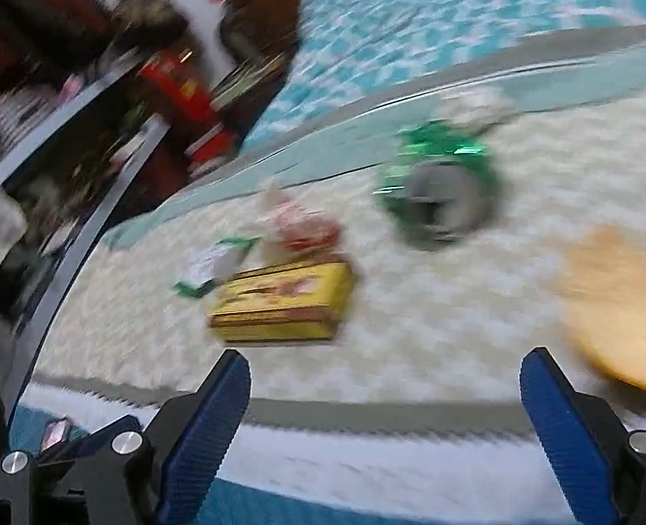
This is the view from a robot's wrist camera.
Estimate the camera's range to the spot at (570, 377). Use mm. Leave out the unit.
Answer:
170
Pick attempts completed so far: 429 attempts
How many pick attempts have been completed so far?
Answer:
429 attempts
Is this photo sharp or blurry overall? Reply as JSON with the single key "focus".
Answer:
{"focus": "blurry"}
Camera distance of the spot at (108, 147), in mm? Leave out the unit.
Answer:
1656
Estimate depth: the yellow box seen at (284, 302). Use mm. Leave out the unit.
Answer:
303
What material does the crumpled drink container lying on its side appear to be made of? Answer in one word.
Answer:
Metal
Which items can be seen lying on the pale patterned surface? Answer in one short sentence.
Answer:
A yellow box, a crushed green can, some crumpled wrappers and a round tan object are lying on it.
Please identify which of the spot at (58, 54) and the crushed green can seen at (441, 187) is nearest the camera.
Answer:
crushed green can seen at (441, 187)
